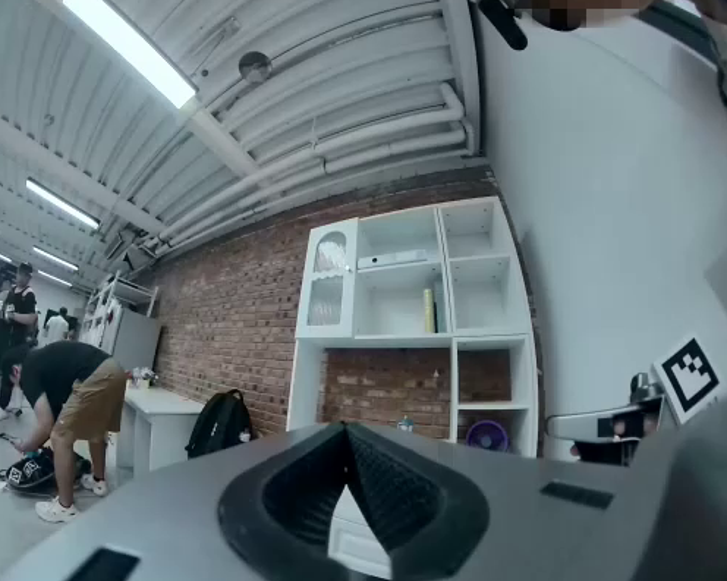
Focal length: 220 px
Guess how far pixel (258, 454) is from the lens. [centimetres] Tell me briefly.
The depth is 6.8cm.
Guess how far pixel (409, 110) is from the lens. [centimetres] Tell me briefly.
The depth is 146.8cm.
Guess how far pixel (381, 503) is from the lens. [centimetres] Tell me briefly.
The depth is 6.9cm.
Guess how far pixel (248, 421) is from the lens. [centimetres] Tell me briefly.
The depth is 110.7cm.
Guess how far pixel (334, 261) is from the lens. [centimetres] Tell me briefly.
The depth is 114.4cm.
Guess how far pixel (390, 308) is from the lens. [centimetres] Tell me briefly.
The depth is 120.6cm.
